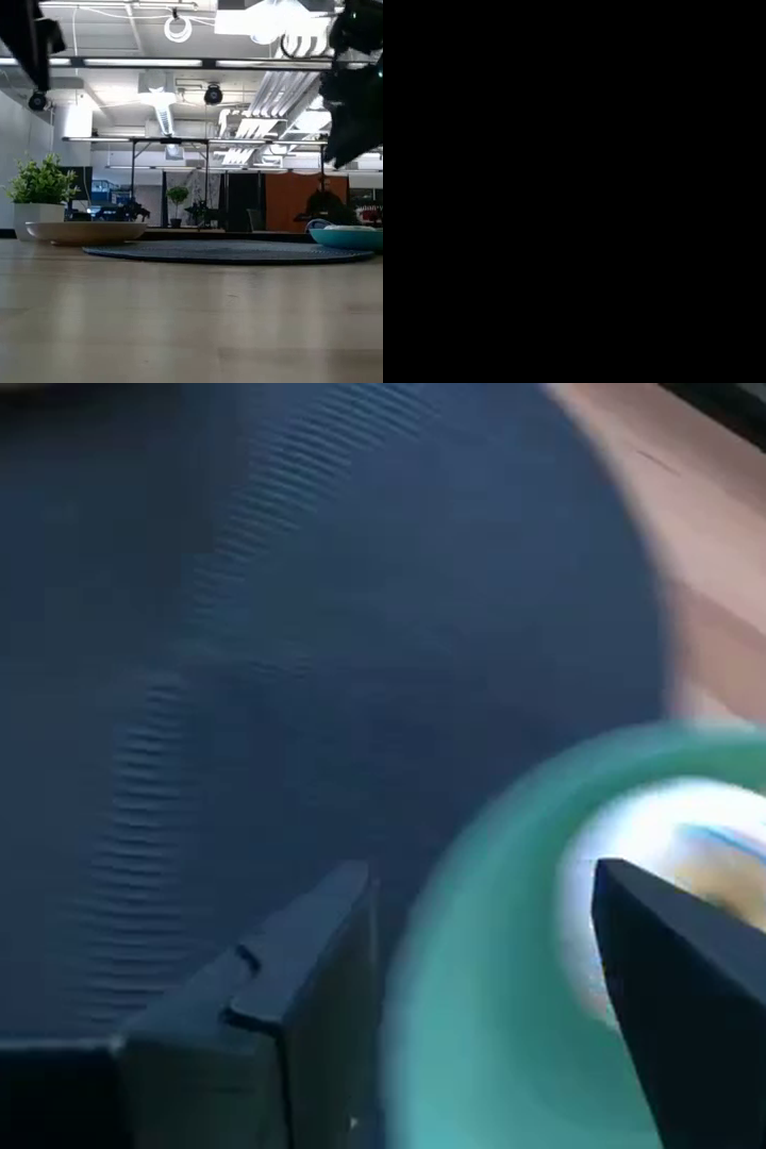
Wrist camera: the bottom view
the white-frosted donut at (722, 877) left/right of gripper: Right
